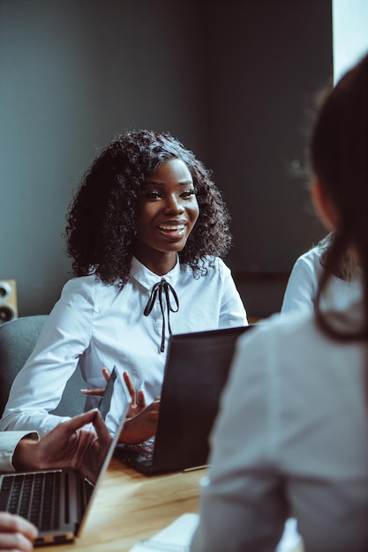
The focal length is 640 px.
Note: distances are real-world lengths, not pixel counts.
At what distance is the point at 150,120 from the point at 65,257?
1006 millimetres

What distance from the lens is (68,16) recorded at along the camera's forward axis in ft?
11.8

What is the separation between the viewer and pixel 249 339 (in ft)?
1.78

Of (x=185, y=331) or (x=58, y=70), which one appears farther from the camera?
(x=58, y=70)

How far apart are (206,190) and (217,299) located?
343mm

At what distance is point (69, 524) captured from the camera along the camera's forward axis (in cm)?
91

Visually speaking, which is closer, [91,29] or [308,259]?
[308,259]

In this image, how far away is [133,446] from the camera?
1300mm

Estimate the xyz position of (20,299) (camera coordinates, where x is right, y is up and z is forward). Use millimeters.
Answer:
(-901, -129, 3512)

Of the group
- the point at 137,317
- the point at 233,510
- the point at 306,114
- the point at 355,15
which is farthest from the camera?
the point at 355,15

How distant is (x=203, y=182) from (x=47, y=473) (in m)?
1.06

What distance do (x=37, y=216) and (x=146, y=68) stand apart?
1.15 meters

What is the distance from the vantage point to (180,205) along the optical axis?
1739 mm

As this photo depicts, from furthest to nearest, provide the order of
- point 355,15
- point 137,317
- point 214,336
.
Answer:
point 355,15
point 137,317
point 214,336

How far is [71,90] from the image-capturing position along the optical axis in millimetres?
3639

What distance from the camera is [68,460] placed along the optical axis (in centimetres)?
117

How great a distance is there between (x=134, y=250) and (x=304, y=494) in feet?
4.29

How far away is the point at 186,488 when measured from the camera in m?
1.10

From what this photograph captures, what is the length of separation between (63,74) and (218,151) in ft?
3.51

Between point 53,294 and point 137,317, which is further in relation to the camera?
point 53,294

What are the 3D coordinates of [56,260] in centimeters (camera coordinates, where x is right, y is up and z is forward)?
(-72, 9, 362)

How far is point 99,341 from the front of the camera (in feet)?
5.40

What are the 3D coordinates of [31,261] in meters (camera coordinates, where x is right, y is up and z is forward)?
(-0.85, 0.08, 3.54)
